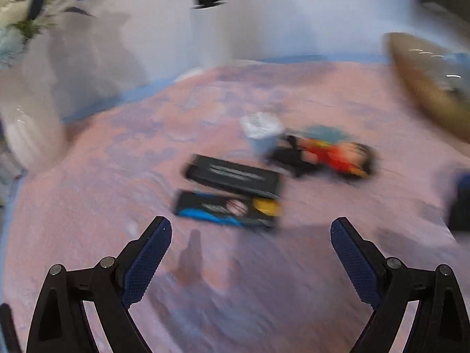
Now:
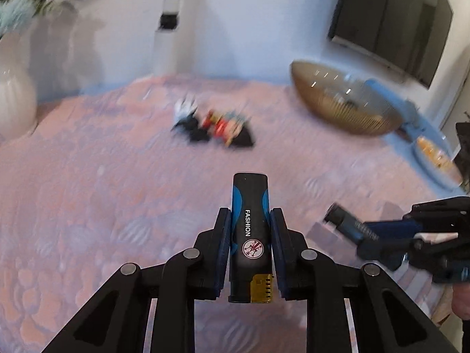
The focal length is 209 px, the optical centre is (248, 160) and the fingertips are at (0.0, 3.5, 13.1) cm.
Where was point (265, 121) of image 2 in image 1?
[364, 127]
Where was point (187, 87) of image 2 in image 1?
[250, 83]
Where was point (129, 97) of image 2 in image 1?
[170, 106]
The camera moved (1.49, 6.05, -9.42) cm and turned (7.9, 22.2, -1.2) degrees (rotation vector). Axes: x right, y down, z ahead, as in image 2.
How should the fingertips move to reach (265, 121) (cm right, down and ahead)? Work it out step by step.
Same point in image 1: (364, 127)
Lens distortion: significant, but it mostly cancels in the depth
With the camera's turn undone = (364, 127) rotated by (-7.9, -22.2, 1.2) degrees = (273, 160)
Parallax in y = 160 - 121 = 39 px
Pixels from centre = 160 - 160 = 0 px
Depth = (focal length · move down - pixels from centre · move ahead) / parallax = (209 · 6.05 - 0 · (-9.42)) / 39 = (1264.45 - 0) / 39 = 1264.45 / 39 = 32.4 cm
Right of the camera = (x - centre x) · depth / focal length = (265 - 248) · 32.4 / 209 = 2.6 cm
Down from the camera = (y - centre y) · depth / focal length = (121 - 160) · 32.4 / 209 = -6.0 cm
From the fingertips = (right, down, depth) - fingertips = (2.6, -6.0, 32.4) - (0.0, 3.5, 13.1) = (2.6, -9.5, 19.3) cm
Is that point where the fingertips would close? no
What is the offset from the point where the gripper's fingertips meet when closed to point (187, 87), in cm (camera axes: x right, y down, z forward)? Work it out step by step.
Same point in image 1: (250, 83)
Lens distortion: too large to triangulate
Estimated depth ≈ 32.5 cm
Right of the camera ≈ -10.3 cm
Down from the camera ≈ -12.1 cm
From the fingertips = (right, down, depth) - fingertips = (-10.3, -12.1, 32.5) - (0.0, 3.5, 13.1) = (-10.3, -15.6, 19.4) cm
Is that point where the fingertips would close? no
